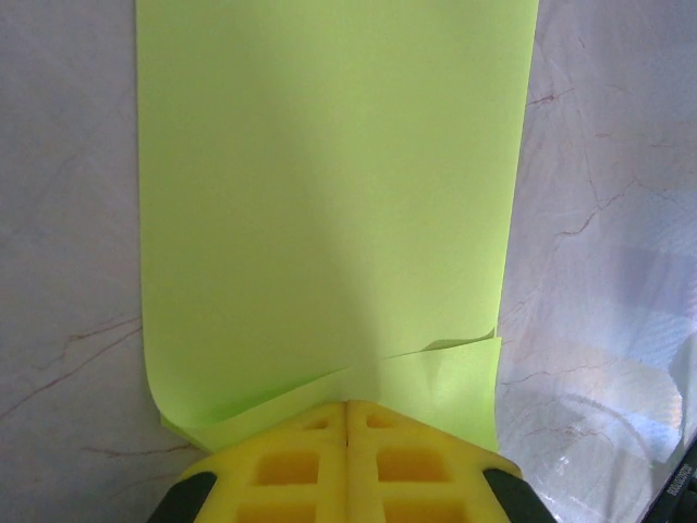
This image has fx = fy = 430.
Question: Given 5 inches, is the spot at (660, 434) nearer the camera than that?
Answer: no

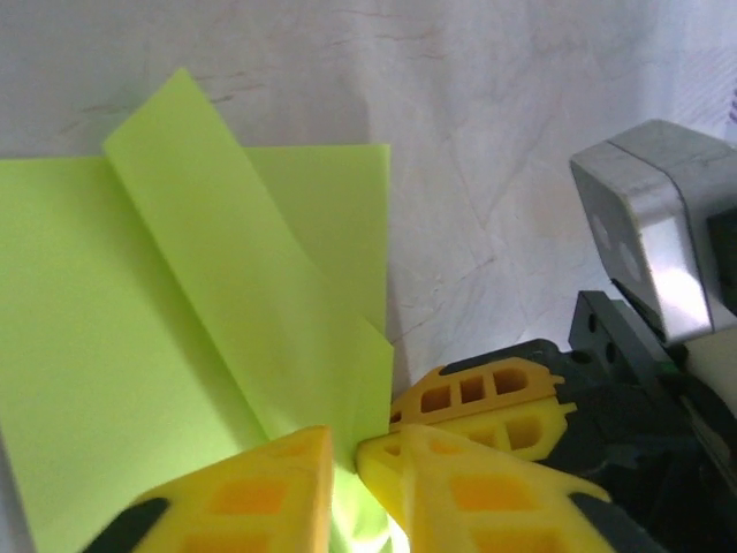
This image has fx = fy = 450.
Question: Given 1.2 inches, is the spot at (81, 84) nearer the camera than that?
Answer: no

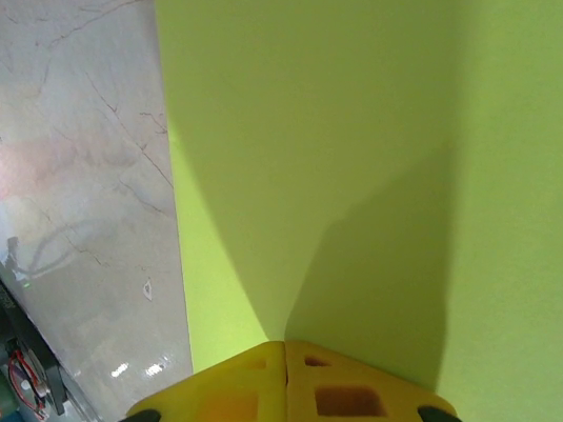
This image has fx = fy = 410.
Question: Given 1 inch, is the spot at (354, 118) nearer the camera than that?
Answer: no

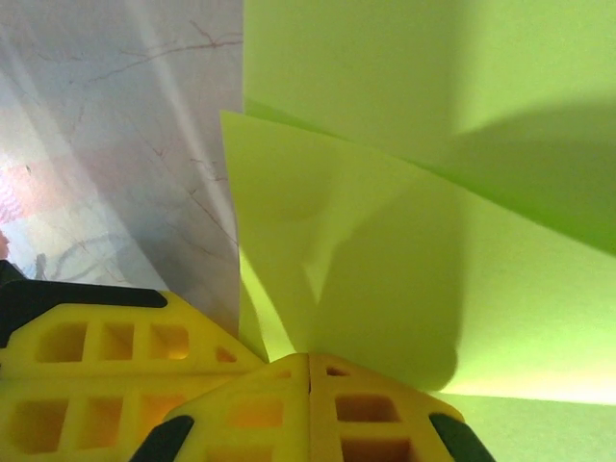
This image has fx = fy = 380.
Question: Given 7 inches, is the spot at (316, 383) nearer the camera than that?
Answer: yes

